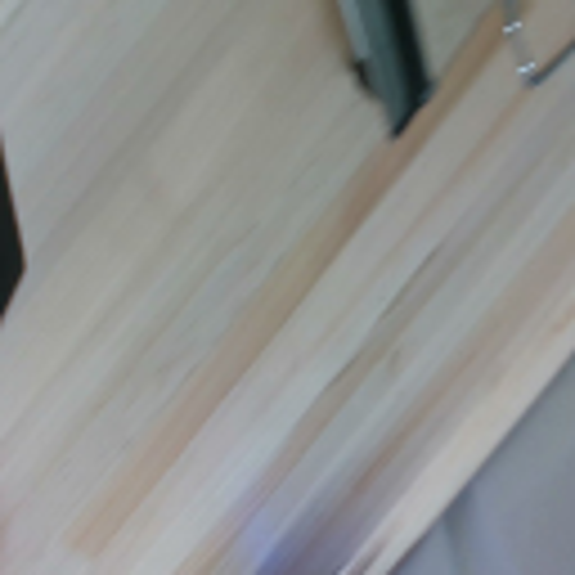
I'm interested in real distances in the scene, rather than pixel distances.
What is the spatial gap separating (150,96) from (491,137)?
247 millimetres

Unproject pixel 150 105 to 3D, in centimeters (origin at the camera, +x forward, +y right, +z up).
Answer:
(26.7, -6.6, 6.5)

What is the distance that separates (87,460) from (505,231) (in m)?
0.341

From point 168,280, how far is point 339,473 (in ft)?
0.810

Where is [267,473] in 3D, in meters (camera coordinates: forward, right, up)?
(0.441, -0.017, -0.112)

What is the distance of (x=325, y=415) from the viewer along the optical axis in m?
0.446

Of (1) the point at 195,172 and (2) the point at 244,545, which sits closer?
(1) the point at 195,172

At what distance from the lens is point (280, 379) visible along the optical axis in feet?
1.315

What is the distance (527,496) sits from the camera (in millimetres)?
644

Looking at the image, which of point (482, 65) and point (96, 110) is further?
point (482, 65)

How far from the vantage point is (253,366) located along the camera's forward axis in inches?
15.00

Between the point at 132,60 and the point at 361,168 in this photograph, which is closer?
the point at 132,60

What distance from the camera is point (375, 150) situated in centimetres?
34.7

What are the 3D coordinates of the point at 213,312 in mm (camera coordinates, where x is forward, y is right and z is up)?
(343, -46, -12)

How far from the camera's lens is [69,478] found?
344 mm

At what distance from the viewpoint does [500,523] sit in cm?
64.4

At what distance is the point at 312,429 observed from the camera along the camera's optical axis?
1.461 feet

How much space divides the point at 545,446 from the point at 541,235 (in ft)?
0.825

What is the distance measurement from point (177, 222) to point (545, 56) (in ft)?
0.877

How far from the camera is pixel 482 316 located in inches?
19.69

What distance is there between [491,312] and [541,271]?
0.187 ft
